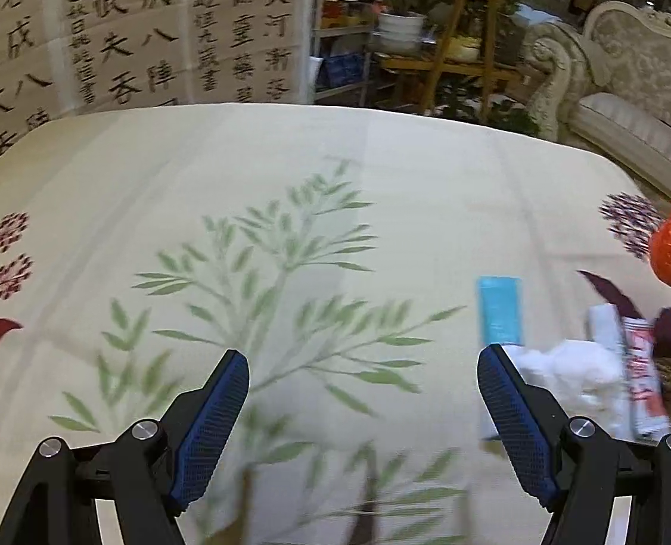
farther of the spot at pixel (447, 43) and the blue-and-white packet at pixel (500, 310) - the spot at pixel (447, 43)
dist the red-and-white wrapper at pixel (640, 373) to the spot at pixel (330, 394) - 15.8 centimetres
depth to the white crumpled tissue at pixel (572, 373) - 12.2 centimetres
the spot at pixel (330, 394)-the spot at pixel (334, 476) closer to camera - the spot at pixel (334, 476)
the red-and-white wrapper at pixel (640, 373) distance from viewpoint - 13.4 centimetres
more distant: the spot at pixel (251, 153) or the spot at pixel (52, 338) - the spot at pixel (251, 153)
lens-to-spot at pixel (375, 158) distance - 28.1 centimetres
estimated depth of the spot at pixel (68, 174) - 26.2 centimetres
